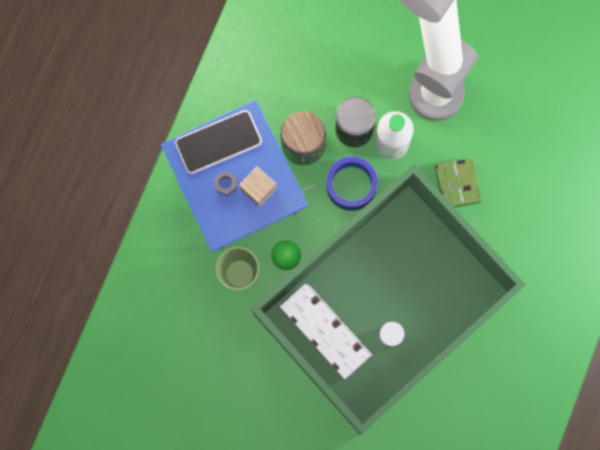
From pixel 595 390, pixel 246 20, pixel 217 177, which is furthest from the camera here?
pixel 595 390

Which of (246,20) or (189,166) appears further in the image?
(246,20)

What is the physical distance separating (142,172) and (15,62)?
42.2cm

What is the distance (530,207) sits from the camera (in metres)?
2.476

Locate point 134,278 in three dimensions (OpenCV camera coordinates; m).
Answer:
(-0.315, 0.103, 2.460)

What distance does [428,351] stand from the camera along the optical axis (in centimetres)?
242.8

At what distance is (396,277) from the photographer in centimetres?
245.3

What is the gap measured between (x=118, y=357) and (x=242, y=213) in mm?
368

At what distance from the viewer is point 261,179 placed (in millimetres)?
2320

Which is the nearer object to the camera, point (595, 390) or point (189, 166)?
point (189, 166)

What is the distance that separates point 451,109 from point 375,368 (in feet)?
1.696

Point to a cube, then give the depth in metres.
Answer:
(258,187), 2.318 metres

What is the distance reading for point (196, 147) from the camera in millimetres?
2372

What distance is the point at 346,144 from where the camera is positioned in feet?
8.162

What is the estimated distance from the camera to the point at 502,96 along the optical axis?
2515 mm

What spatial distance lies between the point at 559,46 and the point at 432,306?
1.879ft

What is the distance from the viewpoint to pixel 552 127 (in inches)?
98.56

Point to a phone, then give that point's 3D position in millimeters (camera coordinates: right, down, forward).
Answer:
(218, 142), at (-149, -153, 2373)

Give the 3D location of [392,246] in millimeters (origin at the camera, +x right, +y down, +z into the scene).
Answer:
(176, 40, 2463)
